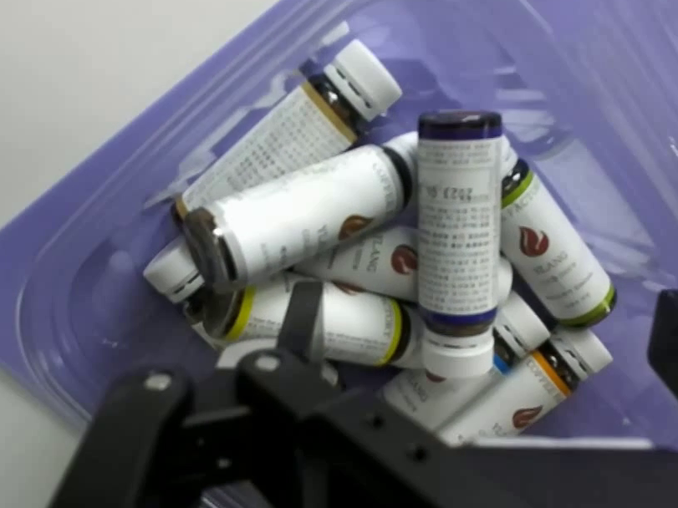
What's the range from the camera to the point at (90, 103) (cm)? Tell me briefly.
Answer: It's roughly 19.6 cm from the lens.
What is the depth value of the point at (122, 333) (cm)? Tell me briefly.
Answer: The camera is 22.5 cm from the point at (122, 333).
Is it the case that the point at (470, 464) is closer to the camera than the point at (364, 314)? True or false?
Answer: True.
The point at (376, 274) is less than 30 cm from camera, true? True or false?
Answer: True.
